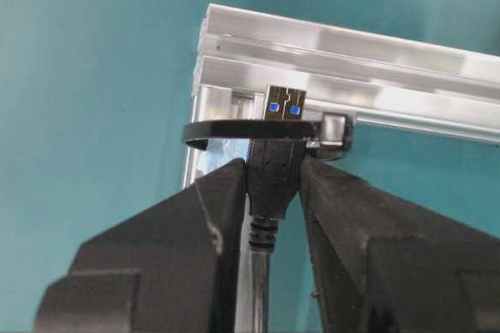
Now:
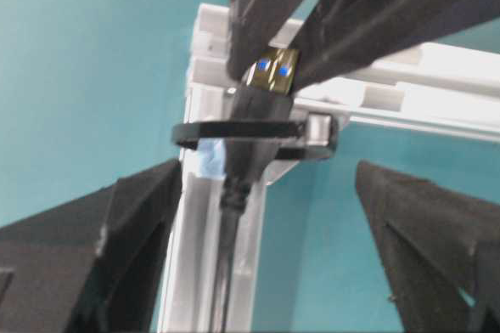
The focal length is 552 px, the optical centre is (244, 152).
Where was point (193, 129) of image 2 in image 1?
[205, 129]
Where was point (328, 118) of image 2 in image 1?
[343, 119]
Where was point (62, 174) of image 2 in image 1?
[68, 173]
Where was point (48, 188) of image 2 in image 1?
[54, 187]
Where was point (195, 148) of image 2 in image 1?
[204, 147]
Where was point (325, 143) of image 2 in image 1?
[340, 143]
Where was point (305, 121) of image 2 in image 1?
[320, 122]
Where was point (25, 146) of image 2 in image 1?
[32, 145]
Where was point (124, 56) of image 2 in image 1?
[130, 55]
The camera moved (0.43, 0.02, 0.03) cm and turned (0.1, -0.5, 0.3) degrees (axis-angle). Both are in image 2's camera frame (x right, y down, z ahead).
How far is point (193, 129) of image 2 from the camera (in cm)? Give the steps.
Match in image 1: (205, 129)
Lens distortion: small
With the camera's turn undone = (205, 129) rotated by (-0.1, 0.5, -0.3) degrees = (210, 130)
Disparity in x = 210 − 193 = 17 px
Pixels from centre = 210 − 244 = -34 px
Depth = (focal length × move right − pixels from centre × move ahead) / disparity = (552 × 0.43 − (-34) × 0.03) / 17 = (237.36 − (-1.02)) / 17 = 238.38 / 17 = 14.0 cm
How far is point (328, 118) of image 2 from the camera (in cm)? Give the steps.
Match in image 1: (343, 119)
Lens distortion: small
With the camera's turn undone = (343, 119) rotated by (-0.1, 0.5, -0.3) degrees = (348, 119)
Disparity in x = 348 − 328 = 20 px
Pixels from centre = 348 − 244 = 104 px
Depth = (focal length × move right − pixels from centre × move ahead) / disparity = (552 × 0.43 − 104 × 0.03) / 20 = (237.36 − 3.12) / 20 = 234.24 / 20 = 11.7 cm
